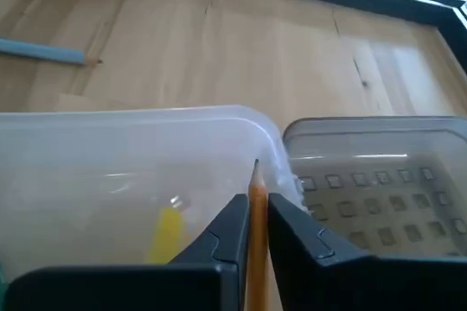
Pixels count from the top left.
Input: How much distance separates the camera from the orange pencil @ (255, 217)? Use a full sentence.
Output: The orange pencil @ (255, 217) has a depth from the camera of 9.4 centimeters.
